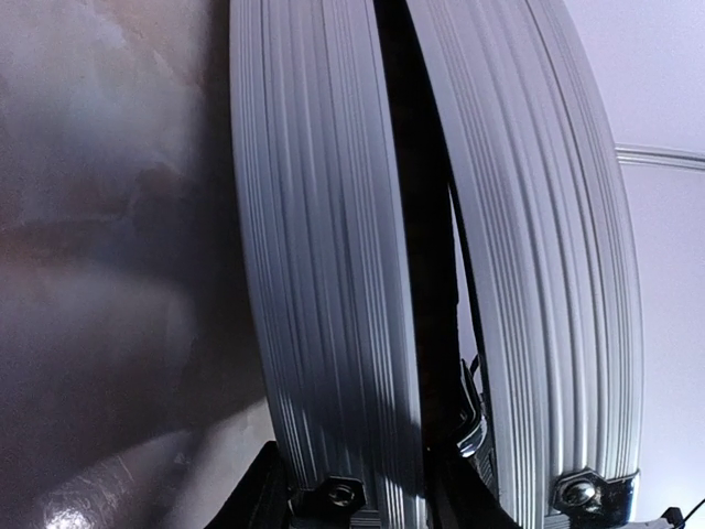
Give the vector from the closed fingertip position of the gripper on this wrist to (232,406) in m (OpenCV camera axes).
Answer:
(-0.037, -0.009, 0.012)

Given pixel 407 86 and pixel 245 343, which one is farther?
pixel 245 343

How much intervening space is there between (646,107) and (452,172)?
0.642 meters

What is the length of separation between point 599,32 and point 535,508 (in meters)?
0.504

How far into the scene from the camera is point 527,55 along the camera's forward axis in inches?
2.38

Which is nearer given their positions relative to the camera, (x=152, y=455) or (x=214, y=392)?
(x=152, y=455)

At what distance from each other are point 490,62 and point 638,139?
2.416ft

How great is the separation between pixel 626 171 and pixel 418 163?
2.499 ft

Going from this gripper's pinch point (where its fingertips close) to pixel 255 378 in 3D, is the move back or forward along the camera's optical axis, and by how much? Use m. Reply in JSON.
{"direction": "forward", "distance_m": 0.025}

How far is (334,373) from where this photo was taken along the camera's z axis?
0.231 ft

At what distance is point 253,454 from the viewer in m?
0.117

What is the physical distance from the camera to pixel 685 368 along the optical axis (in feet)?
1.720

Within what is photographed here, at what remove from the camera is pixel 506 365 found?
65 millimetres

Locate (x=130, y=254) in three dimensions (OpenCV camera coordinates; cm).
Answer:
(-4.4, -0.2, 6.9)

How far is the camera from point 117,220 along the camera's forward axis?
0.065 m

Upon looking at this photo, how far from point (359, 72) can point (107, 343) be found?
7.0cm

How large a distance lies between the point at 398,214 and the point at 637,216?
0.754m

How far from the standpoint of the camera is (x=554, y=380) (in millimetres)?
63

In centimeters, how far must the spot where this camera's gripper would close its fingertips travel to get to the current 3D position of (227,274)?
6.1

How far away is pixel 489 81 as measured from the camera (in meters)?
0.062

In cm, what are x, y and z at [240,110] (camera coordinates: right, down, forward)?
(-2.2, -3.0, 7.1)

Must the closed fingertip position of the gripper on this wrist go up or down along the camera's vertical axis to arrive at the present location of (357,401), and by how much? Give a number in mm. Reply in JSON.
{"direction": "up", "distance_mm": 25}

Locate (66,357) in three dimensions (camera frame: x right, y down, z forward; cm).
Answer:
(-5.0, 1.6, 5.3)

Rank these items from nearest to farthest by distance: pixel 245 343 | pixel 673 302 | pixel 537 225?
pixel 537 225 → pixel 245 343 → pixel 673 302

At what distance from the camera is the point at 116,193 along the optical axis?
0.064m

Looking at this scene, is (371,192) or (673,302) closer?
(371,192)

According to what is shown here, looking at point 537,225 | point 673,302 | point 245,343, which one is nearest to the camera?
point 537,225
